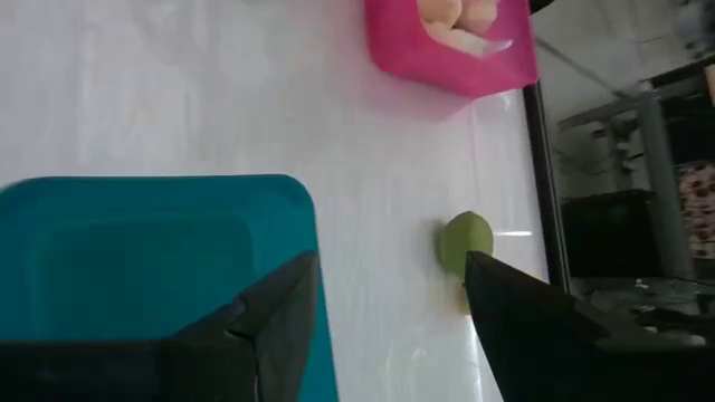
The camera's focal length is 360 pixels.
1. How far would the fingers have to move in a straight line to touch the green fruit (centimeters)?
Around 22.5 centimeters
